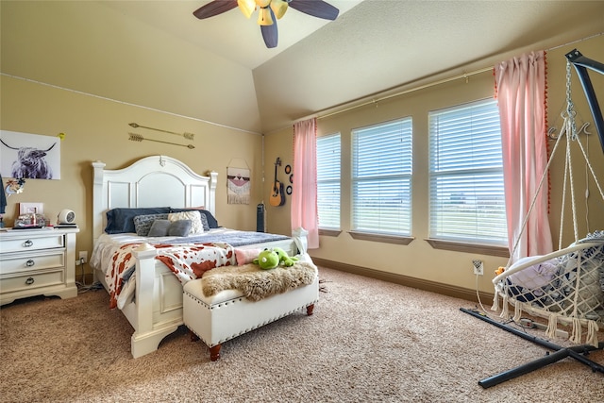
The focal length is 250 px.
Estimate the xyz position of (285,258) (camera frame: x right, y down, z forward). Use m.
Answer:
(-0.14, 0.48, 2.13)

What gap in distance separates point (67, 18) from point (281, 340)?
361 cm

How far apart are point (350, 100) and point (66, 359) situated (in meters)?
3.73

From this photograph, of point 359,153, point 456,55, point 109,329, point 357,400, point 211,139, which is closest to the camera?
point 357,400

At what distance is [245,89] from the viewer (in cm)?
388

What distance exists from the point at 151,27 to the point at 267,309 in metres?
3.18

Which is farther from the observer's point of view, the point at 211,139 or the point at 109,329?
the point at 211,139

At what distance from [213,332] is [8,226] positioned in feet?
9.43

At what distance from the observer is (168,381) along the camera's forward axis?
1401 mm

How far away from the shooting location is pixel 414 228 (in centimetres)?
298

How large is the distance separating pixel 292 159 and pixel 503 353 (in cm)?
355

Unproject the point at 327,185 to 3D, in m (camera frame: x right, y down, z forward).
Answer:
(0.40, -0.26, 3.97)

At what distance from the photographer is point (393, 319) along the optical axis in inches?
85.3

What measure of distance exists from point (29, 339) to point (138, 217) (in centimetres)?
141

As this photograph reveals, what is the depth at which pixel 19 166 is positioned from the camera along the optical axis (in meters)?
2.67

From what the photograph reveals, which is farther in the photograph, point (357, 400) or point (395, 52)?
point (395, 52)

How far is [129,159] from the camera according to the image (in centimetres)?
339

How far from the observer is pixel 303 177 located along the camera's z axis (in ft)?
13.3

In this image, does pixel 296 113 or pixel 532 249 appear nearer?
pixel 532 249

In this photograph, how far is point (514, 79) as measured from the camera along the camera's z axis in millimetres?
2281

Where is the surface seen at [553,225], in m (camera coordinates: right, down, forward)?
(2.19, 0.21, 2.17)

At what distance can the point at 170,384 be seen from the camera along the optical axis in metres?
1.38

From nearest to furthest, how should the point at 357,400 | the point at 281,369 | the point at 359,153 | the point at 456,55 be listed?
the point at 357,400
the point at 281,369
the point at 456,55
the point at 359,153
